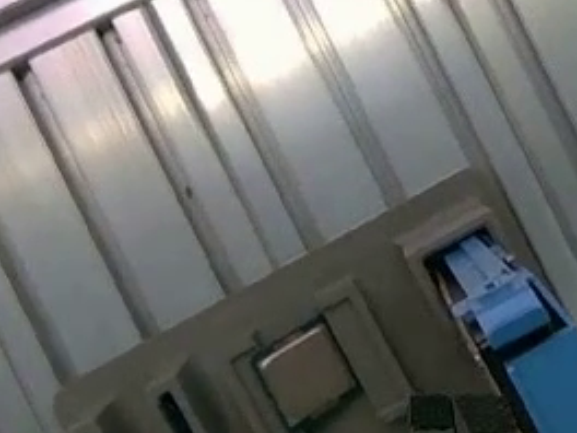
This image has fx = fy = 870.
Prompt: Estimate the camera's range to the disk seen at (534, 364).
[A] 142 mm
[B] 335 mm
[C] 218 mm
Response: C

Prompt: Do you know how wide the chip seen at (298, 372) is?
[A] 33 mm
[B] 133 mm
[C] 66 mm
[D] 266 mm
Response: A

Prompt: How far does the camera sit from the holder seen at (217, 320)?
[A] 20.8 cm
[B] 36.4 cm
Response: B

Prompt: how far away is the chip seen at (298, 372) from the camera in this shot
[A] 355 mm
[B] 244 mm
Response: A

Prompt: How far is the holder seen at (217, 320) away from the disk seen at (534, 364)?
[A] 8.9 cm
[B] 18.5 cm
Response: B

